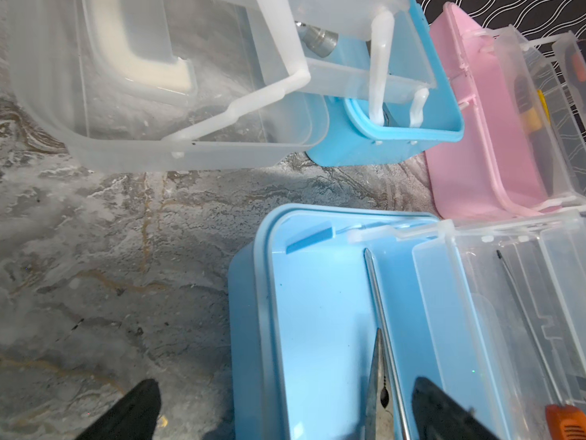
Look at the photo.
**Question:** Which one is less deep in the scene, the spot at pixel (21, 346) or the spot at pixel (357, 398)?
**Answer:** the spot at pixel (21, 346)

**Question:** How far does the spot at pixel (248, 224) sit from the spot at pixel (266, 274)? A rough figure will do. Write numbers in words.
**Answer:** seven centimetres

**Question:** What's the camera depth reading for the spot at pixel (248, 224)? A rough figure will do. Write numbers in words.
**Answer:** nineteen centimetres

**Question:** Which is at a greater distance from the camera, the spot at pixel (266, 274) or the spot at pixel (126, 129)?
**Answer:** the spot at pixel (126, 129)

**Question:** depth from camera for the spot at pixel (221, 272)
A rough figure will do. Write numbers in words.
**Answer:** eighteen centimetres

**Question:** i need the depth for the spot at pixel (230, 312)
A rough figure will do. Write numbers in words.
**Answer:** seventeen centimetres

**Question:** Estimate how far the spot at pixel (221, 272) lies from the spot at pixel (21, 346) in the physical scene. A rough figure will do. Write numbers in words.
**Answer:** ten centimetres

